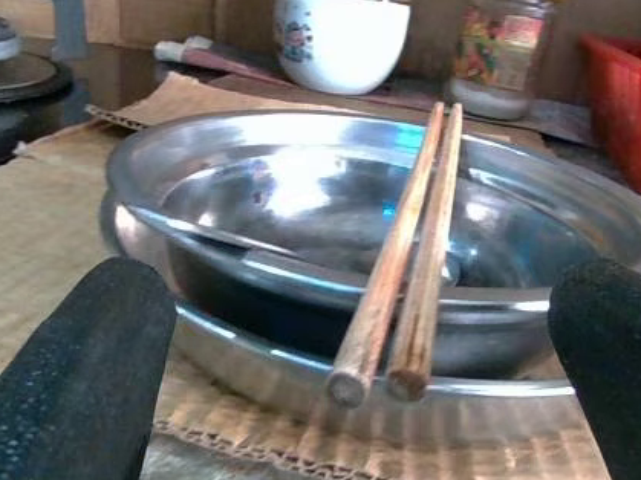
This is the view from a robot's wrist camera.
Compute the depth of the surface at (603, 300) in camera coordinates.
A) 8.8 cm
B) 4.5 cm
A
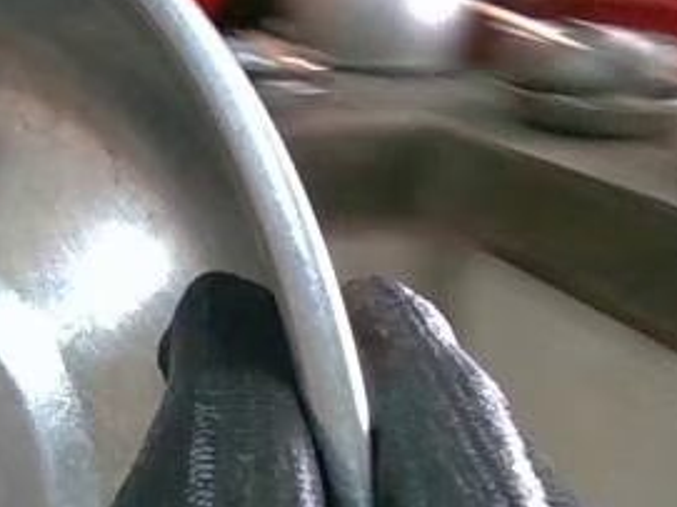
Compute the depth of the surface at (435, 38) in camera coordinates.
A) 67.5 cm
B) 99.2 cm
B
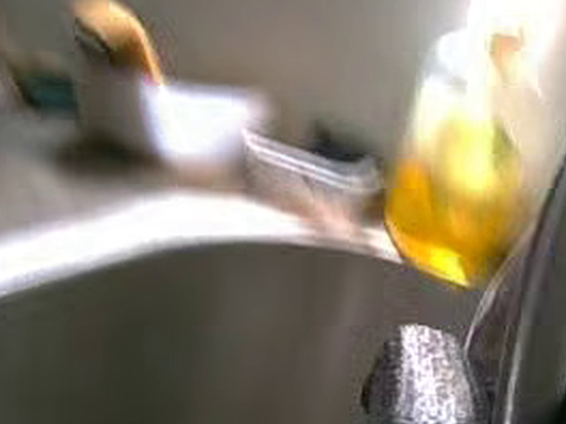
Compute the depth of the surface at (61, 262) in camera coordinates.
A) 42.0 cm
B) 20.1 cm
A
